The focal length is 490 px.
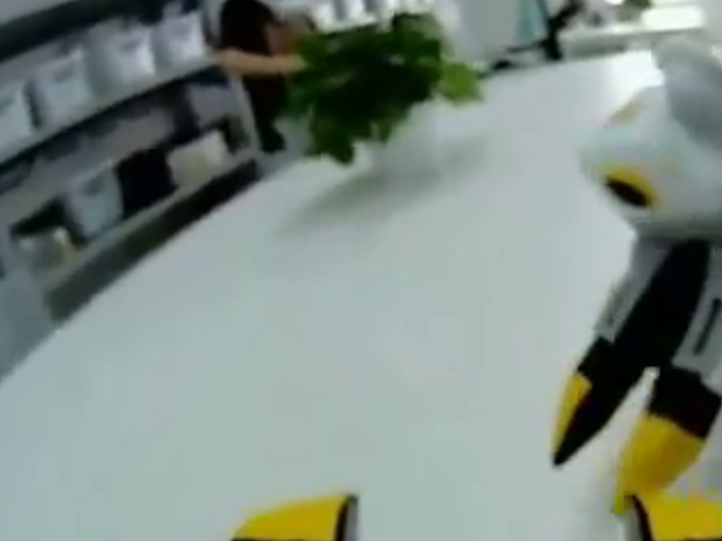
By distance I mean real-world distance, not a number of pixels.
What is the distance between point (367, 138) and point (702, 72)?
692mm

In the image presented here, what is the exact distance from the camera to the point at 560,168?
673mm

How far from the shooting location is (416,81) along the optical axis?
0.739 metres

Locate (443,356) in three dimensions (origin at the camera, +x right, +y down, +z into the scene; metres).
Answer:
(0.067, 0.071, 0.392)

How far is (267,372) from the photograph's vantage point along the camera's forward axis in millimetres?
468

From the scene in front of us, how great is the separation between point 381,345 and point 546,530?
0.242 meters

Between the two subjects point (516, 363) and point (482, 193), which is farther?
point (482, 193)

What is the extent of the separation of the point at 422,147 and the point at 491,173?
13.8 centimetres

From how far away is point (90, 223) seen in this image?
202.7cm

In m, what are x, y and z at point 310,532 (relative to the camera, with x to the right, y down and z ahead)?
(-0.013, 0.054, 0.091)

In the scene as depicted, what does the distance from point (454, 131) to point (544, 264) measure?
70.7cm

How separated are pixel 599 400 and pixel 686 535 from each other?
0.151m

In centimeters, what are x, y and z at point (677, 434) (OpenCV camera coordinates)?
(12.1, 6.6, 15.4)

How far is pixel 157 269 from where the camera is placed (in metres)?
0.954

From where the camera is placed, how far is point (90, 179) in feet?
6.590

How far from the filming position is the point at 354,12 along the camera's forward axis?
323.3cm

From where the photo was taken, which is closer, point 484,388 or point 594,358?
point 594,358

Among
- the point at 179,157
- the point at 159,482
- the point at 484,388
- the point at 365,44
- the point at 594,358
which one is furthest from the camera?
the point at 179,157

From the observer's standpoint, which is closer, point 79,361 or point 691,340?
point 691,340

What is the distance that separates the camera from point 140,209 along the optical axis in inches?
83.25

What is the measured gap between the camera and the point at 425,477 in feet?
0.947

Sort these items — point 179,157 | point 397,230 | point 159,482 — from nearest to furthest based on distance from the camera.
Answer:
point 159,482 < point 397,230 < point 179,157

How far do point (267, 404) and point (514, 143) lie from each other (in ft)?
2.204
